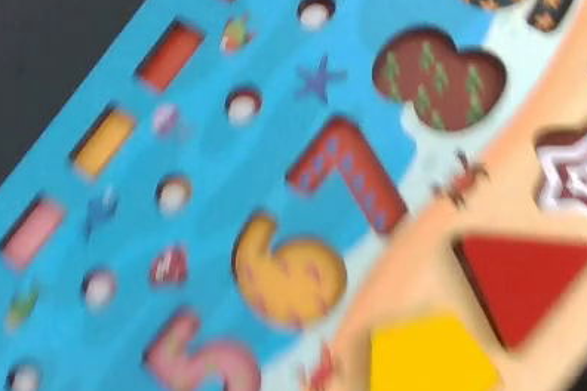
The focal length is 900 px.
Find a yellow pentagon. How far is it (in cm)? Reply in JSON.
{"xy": [433, 375], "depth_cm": 25.1}
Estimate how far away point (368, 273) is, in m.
0.263
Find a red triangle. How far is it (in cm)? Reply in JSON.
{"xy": [519, 276], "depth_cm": 25.1}
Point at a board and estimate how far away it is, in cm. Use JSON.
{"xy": [214, 328], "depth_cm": 27.3}
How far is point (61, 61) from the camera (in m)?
0.317
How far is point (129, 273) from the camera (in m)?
0.285
